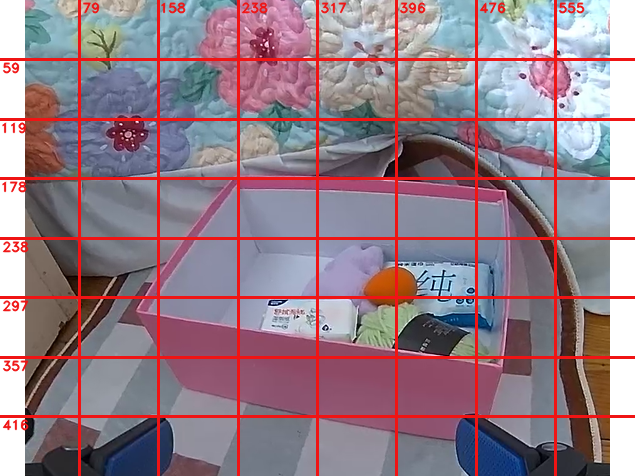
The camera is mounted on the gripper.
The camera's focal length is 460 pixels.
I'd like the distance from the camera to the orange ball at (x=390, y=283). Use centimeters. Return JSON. {"estimate_cm": 41.2}
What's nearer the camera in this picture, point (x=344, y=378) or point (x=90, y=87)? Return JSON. {"estimate": "point (x=344, y=378)"}
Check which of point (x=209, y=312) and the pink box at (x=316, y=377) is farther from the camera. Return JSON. {"estimate": "point (x=209, y=312)"}
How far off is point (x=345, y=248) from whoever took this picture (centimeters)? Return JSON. {"estimate_cm": 51.5}
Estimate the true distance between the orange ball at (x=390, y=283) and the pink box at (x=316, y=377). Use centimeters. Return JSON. {"estimate_cm": 12.2}
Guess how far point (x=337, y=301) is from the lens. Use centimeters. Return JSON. {"estimate_cm": 40.3}
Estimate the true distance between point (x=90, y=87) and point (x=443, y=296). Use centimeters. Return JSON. {"estimate_cm": 43.4}
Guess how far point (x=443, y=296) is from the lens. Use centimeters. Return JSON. {"estimate_cm": 43.6}
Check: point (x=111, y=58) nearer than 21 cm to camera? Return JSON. {"estimate": false}
